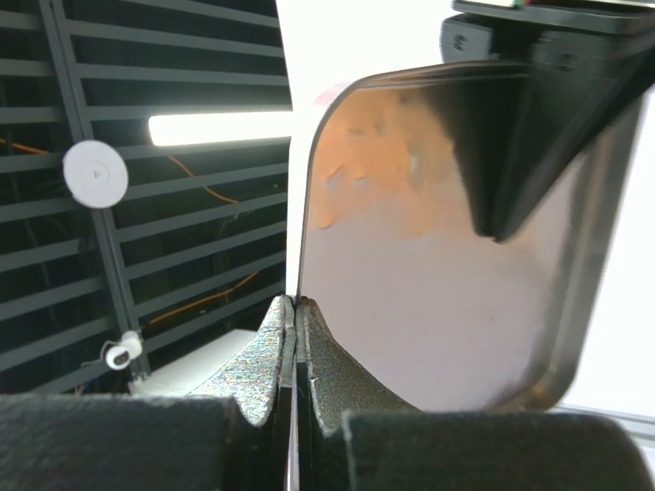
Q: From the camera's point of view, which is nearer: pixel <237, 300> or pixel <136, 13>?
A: Pixel <136, 13>.
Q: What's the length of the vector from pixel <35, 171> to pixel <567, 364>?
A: About 6.8 feet.
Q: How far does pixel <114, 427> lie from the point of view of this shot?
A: About 0.1 feet.
